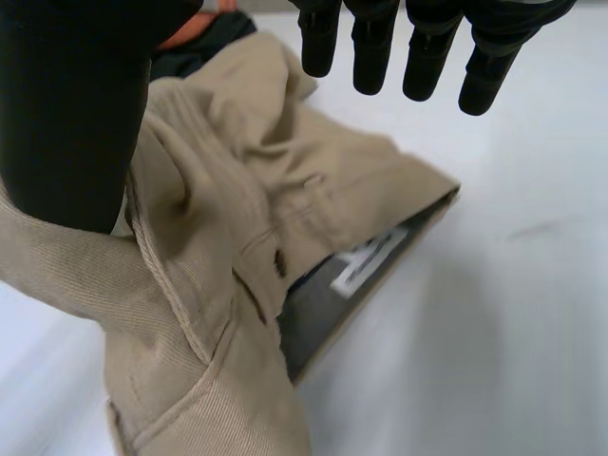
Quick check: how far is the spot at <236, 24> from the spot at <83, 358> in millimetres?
520 millimeters.
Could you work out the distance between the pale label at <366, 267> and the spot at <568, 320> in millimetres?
128 millimeters.
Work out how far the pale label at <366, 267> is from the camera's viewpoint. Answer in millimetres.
275 millimeters.
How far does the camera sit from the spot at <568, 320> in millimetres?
226 millimeters.
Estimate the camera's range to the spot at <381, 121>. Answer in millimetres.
395 millimeters.
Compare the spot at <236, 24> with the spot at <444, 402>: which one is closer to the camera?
The spot at <444, 402>.
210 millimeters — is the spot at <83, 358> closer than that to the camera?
No.
